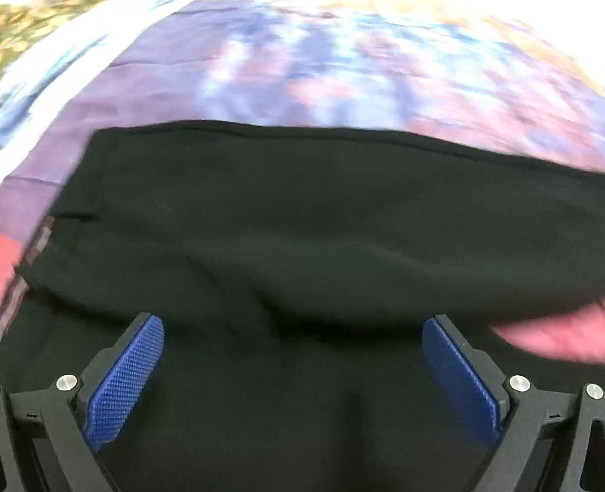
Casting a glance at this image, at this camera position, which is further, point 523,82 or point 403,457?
point 523,82

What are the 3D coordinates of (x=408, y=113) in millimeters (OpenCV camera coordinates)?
(115, -140, 298)

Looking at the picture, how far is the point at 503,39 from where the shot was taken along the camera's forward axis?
0.534m

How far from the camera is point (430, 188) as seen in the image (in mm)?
225

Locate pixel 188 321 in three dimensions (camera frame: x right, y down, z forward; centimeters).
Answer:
(-6.0, 4.1, 15.5)

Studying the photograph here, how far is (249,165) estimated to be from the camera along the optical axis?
0.751 ft

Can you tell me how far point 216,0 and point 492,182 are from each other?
0.699m

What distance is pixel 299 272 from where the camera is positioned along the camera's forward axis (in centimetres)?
16.6

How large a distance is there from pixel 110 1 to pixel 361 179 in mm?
705

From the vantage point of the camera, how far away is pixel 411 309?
15.8 centimetres

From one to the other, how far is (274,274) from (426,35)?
0.569m

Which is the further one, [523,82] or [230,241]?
[523,82]

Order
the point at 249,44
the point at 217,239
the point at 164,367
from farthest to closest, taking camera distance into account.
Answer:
1. the point at 249,44
2. the point at 217,239
3. the point at 164,367

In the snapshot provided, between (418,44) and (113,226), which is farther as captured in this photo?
(418,44)

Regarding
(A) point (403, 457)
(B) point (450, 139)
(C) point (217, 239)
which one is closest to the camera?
(A) point (403, 457)

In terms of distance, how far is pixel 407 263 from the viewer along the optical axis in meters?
0.178

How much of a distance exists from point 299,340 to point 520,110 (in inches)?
16.82

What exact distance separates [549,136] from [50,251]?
55.5 cm

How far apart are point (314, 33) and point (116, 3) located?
0.455 metres

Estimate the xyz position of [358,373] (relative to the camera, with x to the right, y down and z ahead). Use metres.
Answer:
(0.029, 0.065, 0.147)

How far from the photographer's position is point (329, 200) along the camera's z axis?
0.211 meters

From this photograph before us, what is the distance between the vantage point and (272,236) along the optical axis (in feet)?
0.604

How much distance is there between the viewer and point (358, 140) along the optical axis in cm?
25.3
